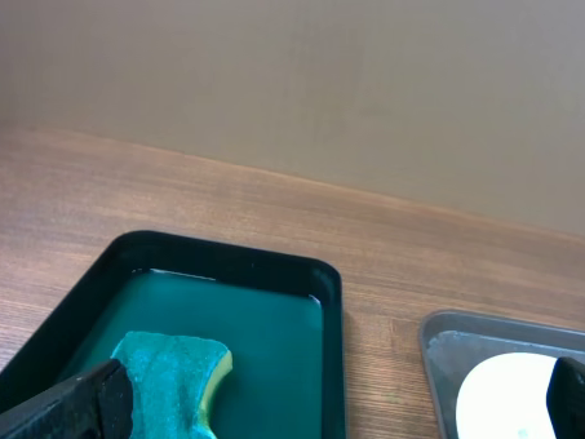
**Question:** Gripper's leading side when heading for the green sponge near (177,366), camera view: right or left? Format: JSON
**Answer:** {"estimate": "left"}

**Question:** Which border of the image, right or left, is nearer to the tray near (172,284)? Format: JSON
**Answer:** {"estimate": "left"}

